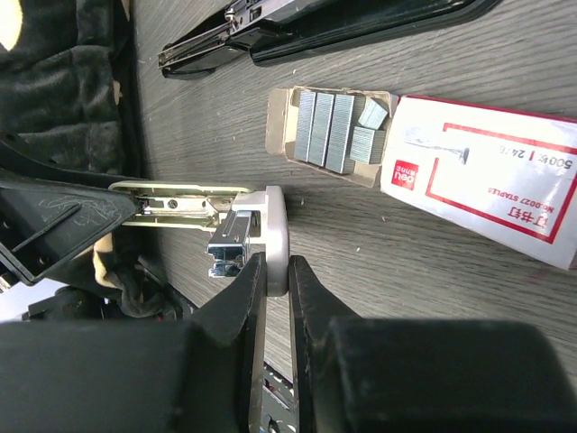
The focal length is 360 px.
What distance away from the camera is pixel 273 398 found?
270mm

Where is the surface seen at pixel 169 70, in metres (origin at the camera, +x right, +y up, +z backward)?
(-0.098, 0.129, -0.304)

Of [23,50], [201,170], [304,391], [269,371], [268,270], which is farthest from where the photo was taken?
[23,50]

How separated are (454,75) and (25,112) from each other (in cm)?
49.6

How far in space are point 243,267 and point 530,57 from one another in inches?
4.50

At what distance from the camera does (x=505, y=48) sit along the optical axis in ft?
0.373

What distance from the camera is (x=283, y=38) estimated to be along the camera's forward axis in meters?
0.189

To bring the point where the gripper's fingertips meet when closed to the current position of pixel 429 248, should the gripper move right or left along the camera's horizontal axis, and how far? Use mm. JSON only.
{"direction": "right", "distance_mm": 62}

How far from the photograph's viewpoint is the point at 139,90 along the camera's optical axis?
484 mm

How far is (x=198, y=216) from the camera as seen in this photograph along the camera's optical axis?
0.226 m

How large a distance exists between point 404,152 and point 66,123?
46.6 centimetres

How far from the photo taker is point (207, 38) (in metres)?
0.232

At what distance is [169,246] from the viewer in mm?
454

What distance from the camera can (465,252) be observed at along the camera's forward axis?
0.132 metres

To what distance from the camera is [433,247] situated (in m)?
0.144

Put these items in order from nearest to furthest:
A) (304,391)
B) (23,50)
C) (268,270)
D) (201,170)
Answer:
(304,391) < (268,270) < (201,170) < (23,50)

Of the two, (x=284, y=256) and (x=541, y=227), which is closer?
(x=541, y=227)

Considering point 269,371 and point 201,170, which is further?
point 201,170

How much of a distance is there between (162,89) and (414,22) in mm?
337

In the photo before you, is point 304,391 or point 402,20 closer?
point 304,391

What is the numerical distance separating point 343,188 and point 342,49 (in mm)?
68

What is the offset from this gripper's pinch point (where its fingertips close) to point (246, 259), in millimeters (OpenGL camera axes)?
(-13, 2, 5)

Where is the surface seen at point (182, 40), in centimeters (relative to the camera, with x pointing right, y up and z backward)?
(-7.8, 13.9, -27.1)

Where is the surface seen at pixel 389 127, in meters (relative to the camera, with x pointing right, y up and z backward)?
(0.045, 0.040, -0.151)

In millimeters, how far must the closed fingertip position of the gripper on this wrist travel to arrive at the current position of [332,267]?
56

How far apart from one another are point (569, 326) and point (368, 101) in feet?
0.361

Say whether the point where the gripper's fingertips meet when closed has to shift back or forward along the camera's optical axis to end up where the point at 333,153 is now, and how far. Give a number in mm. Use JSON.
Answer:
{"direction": "forward", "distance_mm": 25}
